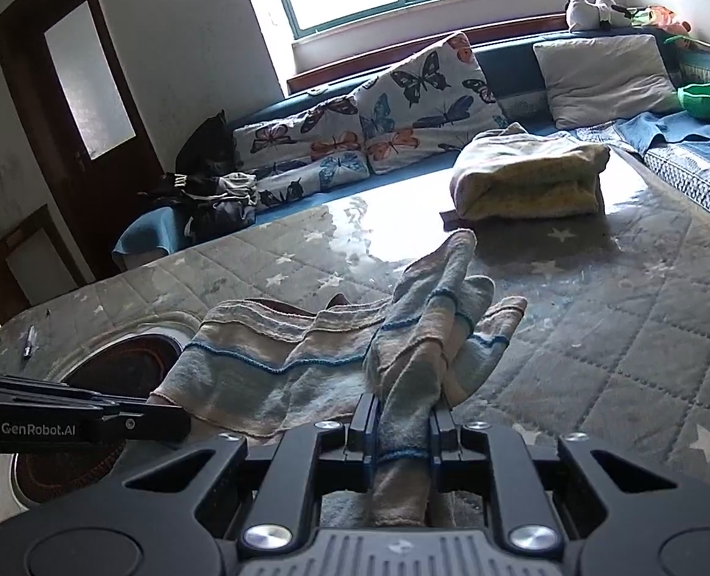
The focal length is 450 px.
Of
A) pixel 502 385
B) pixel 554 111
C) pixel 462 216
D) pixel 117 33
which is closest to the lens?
pixel 502 385

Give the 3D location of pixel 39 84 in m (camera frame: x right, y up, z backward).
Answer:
(-2.263, 1.419, -2.368)

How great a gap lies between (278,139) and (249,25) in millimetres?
695

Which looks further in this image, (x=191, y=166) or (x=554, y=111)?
(x=191, y=166)

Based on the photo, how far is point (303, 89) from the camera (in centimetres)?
232.4

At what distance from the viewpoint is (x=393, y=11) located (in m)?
2.487

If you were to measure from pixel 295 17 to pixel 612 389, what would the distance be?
323.8 centimetres

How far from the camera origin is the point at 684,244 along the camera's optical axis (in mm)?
311

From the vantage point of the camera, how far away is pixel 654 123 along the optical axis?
1.372m

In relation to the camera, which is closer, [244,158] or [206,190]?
[206,190]

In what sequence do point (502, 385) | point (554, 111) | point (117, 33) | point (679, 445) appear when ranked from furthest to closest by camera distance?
1. point (117, 33)
2. point (554, 111)
3. point (502, 385)
4. point (679, 445)

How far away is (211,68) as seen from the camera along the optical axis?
2.167m

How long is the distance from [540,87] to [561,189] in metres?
1.782

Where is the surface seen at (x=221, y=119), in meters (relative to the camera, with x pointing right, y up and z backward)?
(-0.692, 0.851, -2.119)

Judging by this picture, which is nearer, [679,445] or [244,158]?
[679,445]

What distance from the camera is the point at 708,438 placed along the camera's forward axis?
0.174 metres

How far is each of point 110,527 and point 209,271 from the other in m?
0.573

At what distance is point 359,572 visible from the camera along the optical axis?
1.98 inches

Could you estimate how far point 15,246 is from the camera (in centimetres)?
250.4

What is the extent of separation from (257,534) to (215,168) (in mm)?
2213

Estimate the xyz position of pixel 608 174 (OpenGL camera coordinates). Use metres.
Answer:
(0.293, 0.136, -0.459)

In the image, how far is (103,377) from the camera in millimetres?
460

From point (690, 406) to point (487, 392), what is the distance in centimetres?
12.6
